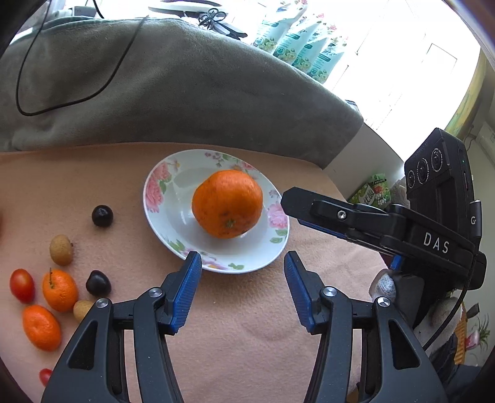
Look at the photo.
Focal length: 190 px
The 3D distance between the floral plate seen at (170, 185) and the large orange seen at (227, 202) comes to 9 centimeters.
In this photo, of the large orange seen at (227, 202) and the floral plate, the more distant one is the floral plate.
The physical width of the large orange seen at (227, 202) comes out to 7 centimeters.
